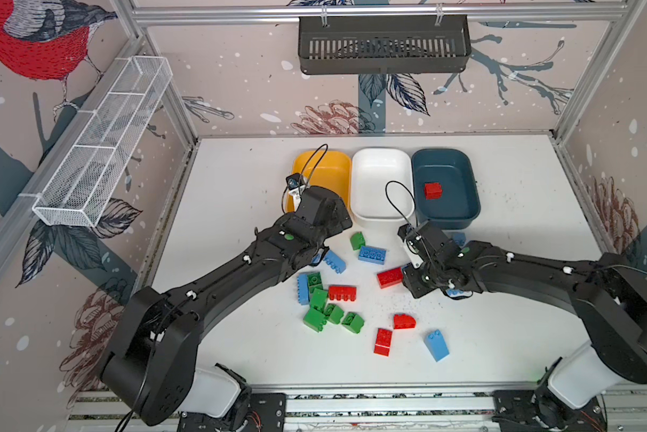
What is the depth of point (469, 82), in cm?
114.3
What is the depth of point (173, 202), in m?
1.14
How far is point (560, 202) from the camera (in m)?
1.08
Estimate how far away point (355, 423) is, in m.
0.74
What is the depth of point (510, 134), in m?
1.26
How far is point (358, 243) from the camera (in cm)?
97.1
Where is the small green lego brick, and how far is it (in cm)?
(357, 240), 97.3 cm
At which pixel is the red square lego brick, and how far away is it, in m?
(433, 190), 1.063 m
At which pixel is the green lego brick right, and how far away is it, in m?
(352, 321), 0.843 m
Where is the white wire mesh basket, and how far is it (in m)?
(96, 166), 0.753 m
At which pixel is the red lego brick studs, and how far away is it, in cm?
(335, 292), 87.8 cm
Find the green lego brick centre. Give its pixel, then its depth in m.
(318, 297), 0.877 m
